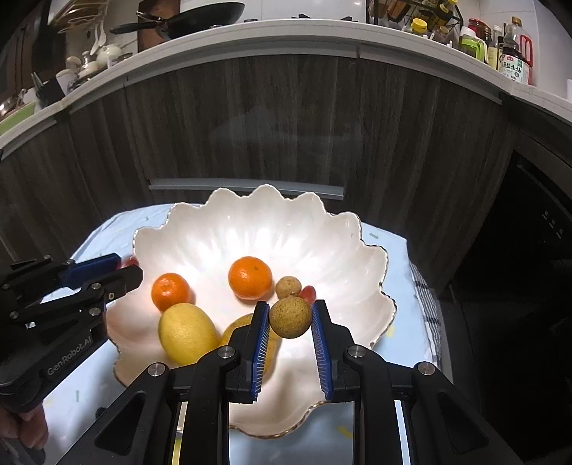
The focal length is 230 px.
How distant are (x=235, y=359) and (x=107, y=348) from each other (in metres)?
0.246

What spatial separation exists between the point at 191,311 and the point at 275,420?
112 millimetres

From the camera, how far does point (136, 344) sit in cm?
16.9

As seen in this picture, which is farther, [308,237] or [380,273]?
[308,237]

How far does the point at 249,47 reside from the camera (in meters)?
0.368

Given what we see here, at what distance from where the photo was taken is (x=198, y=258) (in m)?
0.289

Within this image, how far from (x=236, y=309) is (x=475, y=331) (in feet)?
2.000

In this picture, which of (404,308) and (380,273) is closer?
(380,273)

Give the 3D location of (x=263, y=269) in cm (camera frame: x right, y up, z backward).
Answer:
(-2.3, -3.8, -23.9)

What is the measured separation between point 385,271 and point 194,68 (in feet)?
1.807

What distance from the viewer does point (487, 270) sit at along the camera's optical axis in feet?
1.390

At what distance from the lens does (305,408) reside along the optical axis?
0.123m

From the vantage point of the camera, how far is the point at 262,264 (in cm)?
24.3

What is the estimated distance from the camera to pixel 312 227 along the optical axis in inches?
11.28

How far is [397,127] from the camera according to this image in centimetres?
42.5

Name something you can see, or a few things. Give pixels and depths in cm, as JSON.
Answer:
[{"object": "brown longan", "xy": [290, 317], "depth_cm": 10.5}, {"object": "lemon", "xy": [185, 333], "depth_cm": 16.4}]

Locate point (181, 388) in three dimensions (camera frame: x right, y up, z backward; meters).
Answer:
(-0.035, -0.050, -0.058)

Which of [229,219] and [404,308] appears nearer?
[404,308]
